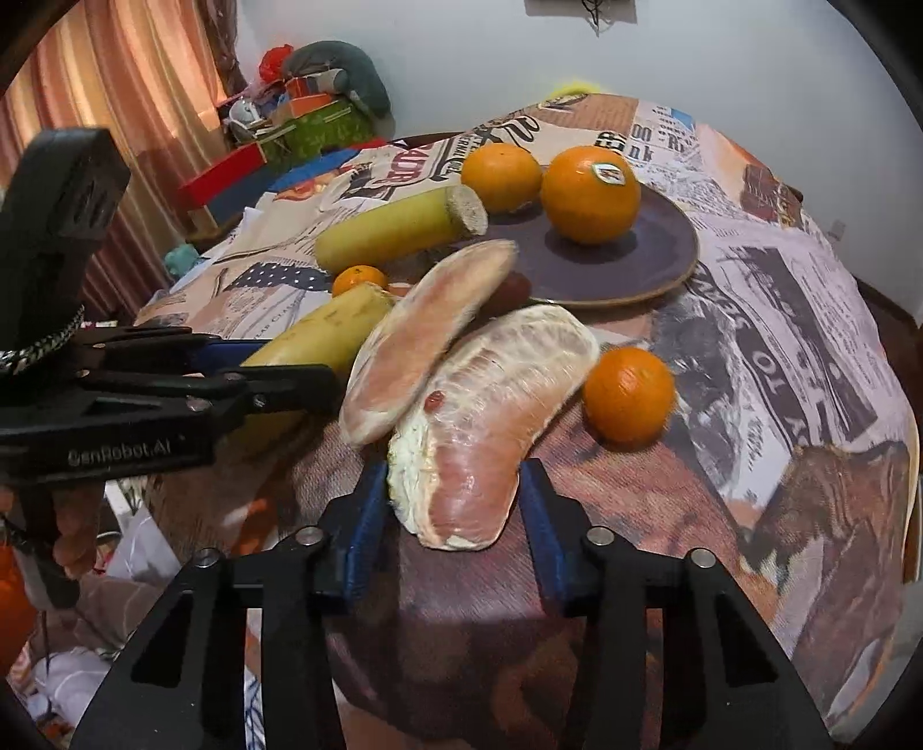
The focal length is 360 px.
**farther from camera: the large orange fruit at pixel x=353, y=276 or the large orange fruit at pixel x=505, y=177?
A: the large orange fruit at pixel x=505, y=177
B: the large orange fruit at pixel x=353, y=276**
A

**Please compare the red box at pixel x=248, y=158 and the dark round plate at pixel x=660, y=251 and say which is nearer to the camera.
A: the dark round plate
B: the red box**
A

